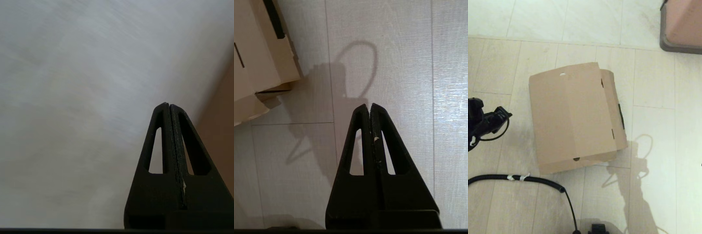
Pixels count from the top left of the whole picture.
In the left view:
[request] depth from camera for the spot at 80,136
(in centimetres) Roughly is fine.
[reply] ~23 cm
[request] Tell me how far into the scene the spot at 84,165 sits, measured from the camera. (in centimetres) Roughly is fine.
[reply] ~25 cm
[request] At what distance from the camera does the spot at 19,96 appear, in centimetres? Roughly is fine.
[reply] ~21 cm
[request] how far away is the spot at 62,55 from the camera in this shot
(in centimetres) Roughly is fine.
[reply] ~20 cm
[request] How far back from the lens is the spot at 118,67, in centimetres? Roughly is fine.
[reply] ~22 cm
[request] If you measured straight from the spot at 44,116 to the spot at 17,181 with a ruler, what would you get, in centimetres? Roughly is fine.
[reply] ~7 cm
[request] If I'm looking through this camera, how far away is the spot at 17,181, in centimetres? Roughly is fine.
[reply] ~23 cm
[request] Estimate depth: the spot at 44,116. (in centimetres) Roughly is fine.
[reply] ~21 cm
